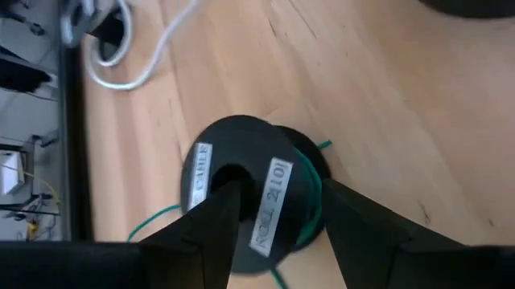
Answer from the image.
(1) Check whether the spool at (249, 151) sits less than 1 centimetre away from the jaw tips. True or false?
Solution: false
